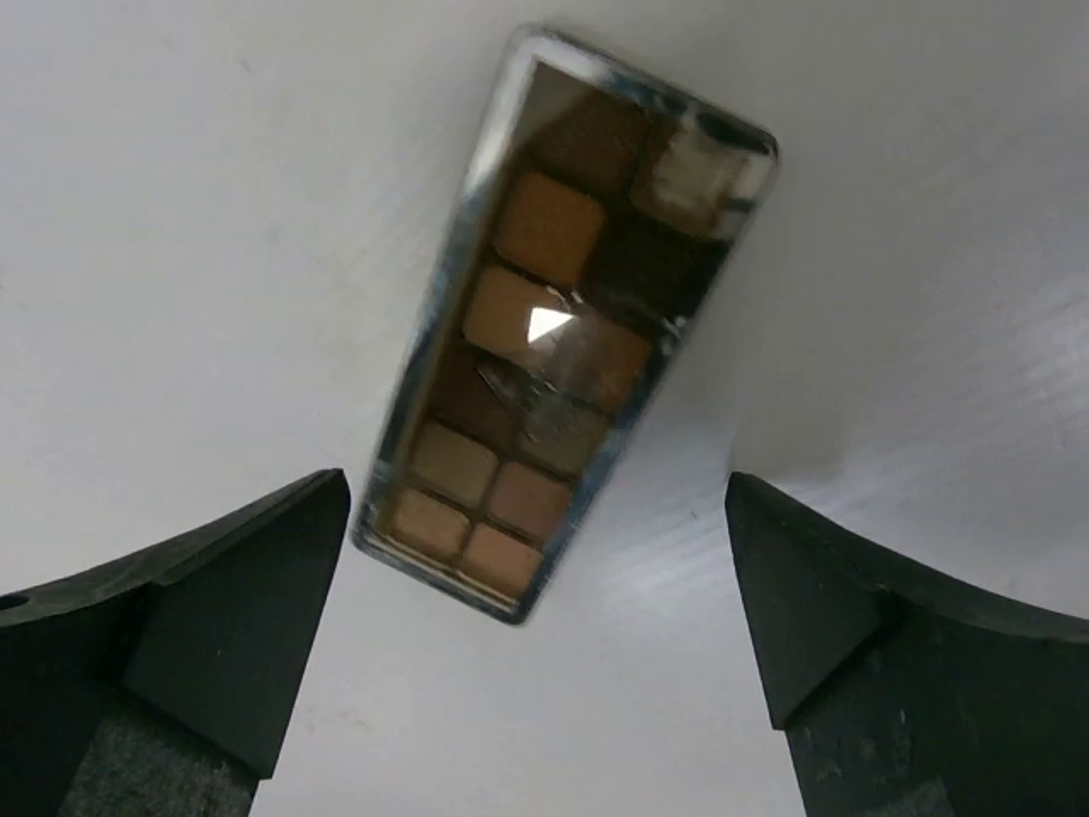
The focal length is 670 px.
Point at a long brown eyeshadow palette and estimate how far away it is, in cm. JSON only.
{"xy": [610, 194], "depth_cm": 12.8}
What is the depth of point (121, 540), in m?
0.212
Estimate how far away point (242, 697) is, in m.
0.103
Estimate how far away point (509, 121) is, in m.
0.127
